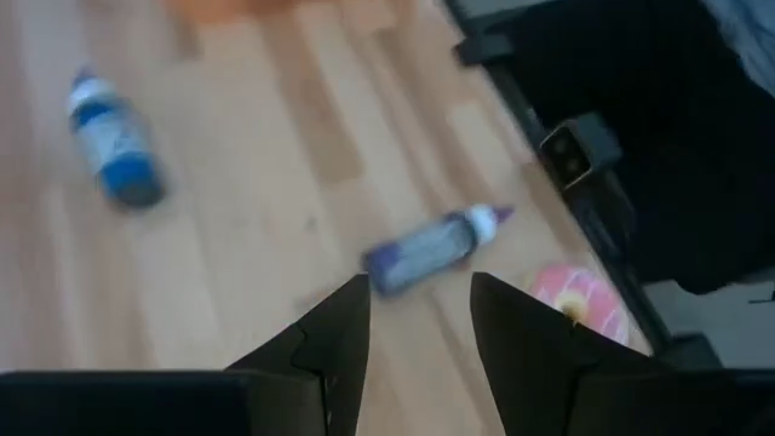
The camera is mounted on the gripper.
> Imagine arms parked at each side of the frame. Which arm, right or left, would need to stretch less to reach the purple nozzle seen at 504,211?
right
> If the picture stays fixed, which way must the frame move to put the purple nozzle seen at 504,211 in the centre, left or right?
right
